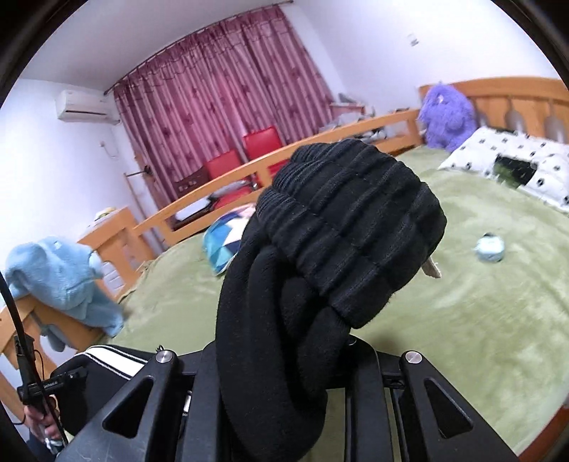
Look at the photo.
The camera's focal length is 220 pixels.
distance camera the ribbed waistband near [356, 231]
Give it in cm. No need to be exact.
7 cm.
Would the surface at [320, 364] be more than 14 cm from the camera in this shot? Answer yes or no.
No.
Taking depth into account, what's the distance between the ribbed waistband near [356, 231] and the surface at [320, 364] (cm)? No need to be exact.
5 cm.
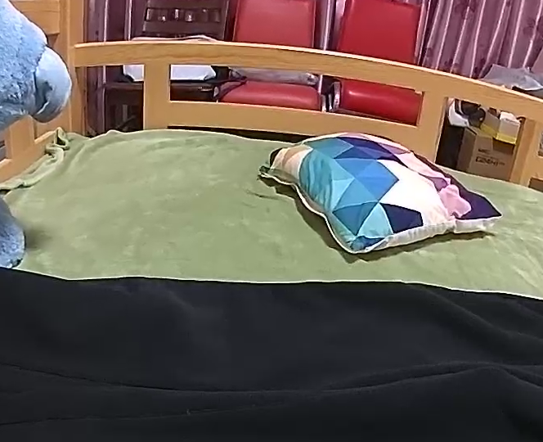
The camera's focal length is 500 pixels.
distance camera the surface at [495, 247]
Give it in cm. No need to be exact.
88 cm.
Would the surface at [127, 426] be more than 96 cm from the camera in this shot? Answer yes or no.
No.
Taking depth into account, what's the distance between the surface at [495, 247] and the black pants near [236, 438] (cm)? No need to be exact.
68 cm.
